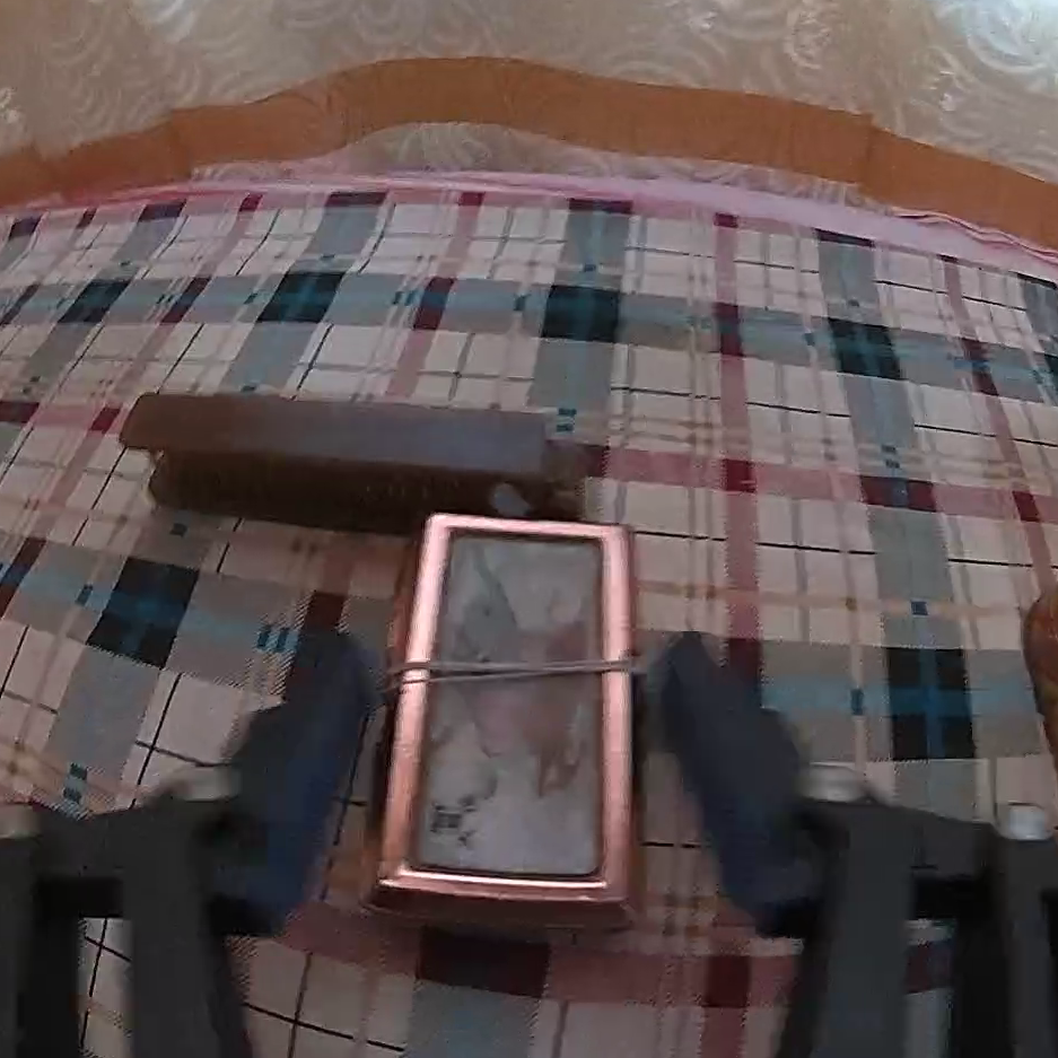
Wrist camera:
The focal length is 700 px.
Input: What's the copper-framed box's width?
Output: 0.037 metres
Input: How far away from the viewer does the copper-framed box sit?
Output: 0.087 metres
